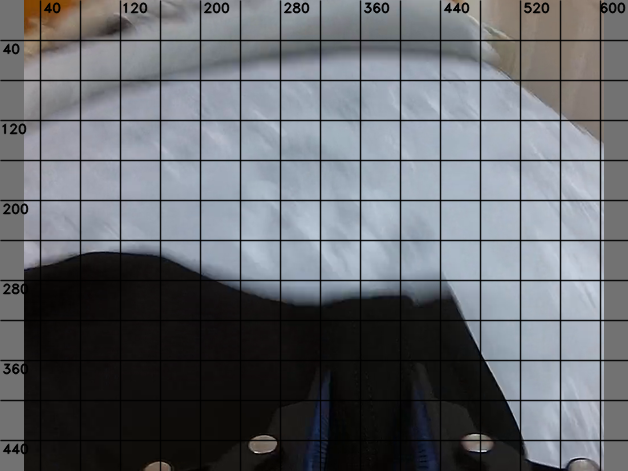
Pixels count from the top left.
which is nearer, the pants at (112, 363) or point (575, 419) That would be point (575, 419).
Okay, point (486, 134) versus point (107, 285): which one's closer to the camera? Should be point (107, 285).
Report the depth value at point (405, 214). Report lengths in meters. Approximately 0.260 m.
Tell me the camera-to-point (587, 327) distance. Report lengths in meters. Depth: 0.167 m.
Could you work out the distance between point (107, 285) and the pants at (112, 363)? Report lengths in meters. Around 0.072 m.
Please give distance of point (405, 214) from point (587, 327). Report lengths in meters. About 0.154 m apart.
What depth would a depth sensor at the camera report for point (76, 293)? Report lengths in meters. About 0.223 m.
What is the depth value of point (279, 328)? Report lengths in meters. Somewhere near 0.184 m.
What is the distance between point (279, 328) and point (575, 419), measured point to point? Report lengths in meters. Around 0.168 m.
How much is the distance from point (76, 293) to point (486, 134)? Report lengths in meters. Just about 0.437 m.
